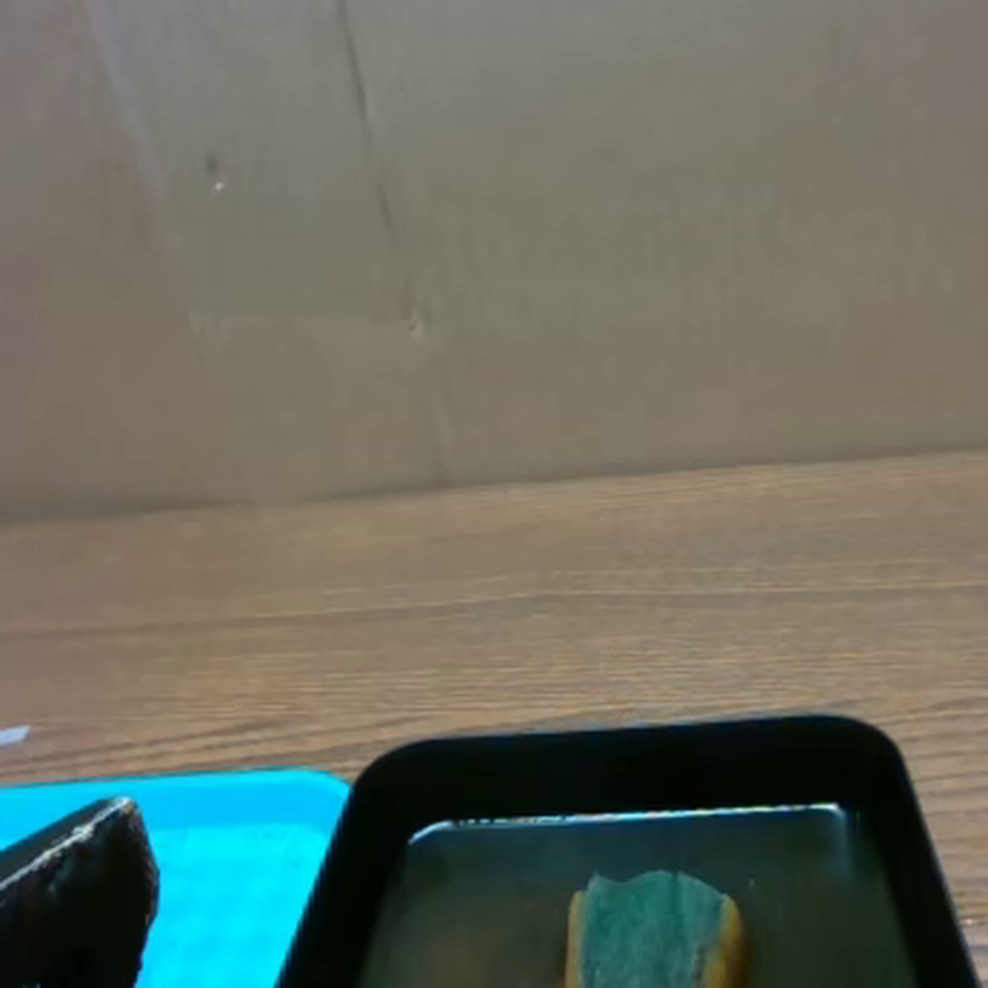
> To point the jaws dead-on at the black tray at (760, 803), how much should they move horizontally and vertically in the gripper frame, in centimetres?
6.1 right, 16.8 down
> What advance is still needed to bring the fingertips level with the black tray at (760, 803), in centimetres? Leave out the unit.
19.3
